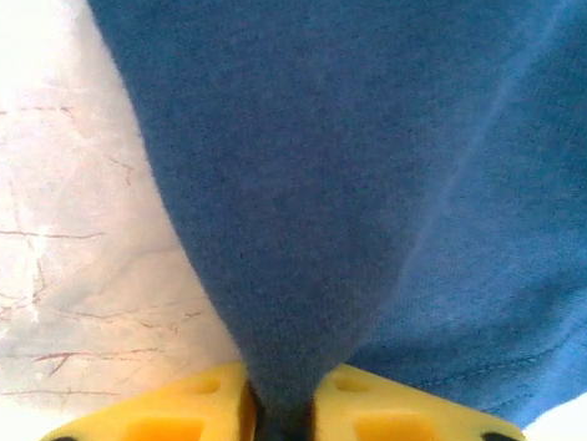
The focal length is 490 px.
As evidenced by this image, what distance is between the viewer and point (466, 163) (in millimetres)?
76

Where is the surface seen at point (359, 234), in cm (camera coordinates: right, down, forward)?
(1.0, 0.2, 7.3)

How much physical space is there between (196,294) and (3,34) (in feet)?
0.15

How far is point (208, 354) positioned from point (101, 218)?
0.03m

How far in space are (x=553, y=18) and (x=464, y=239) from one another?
36 mm

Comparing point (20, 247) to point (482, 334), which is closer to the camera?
point (20, 247)

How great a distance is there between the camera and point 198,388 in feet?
0.26

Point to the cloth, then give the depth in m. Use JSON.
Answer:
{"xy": [281, 398], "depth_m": 0.076}

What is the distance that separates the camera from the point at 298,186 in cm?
6.7

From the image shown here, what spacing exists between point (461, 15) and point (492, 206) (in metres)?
0.03

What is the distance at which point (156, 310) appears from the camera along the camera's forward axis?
7.8cm

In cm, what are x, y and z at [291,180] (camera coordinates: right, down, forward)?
(0.0, -0.6, 6.6)

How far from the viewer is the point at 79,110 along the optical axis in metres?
0.06

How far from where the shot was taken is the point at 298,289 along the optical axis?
75 mm

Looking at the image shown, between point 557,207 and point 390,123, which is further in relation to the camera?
point 557,207

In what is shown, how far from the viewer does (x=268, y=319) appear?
0.07 metres

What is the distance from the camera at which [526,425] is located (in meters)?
0.11

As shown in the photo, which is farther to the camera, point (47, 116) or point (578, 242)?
point (578, 242)
